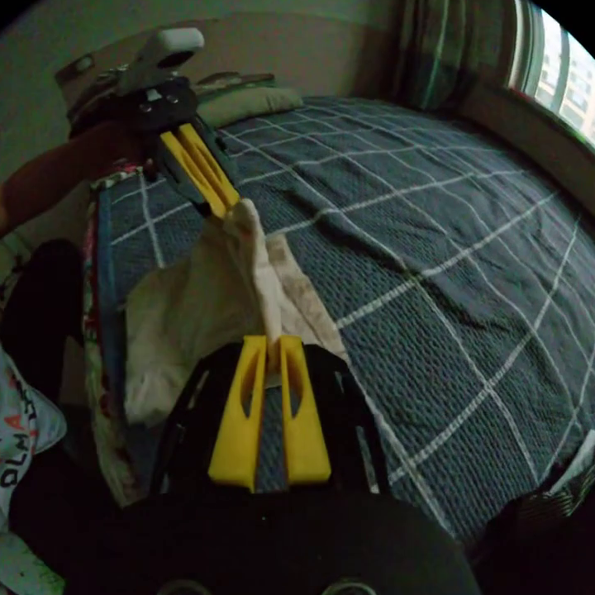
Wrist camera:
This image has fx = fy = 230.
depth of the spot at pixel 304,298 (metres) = 0.31
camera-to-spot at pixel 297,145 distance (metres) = 0.65
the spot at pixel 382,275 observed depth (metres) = 0.36
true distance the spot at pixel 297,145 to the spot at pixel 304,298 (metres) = 0.58
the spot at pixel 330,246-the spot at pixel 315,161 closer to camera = spot at pixel 330,246
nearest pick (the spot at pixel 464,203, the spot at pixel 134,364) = spot at pixel 134,364
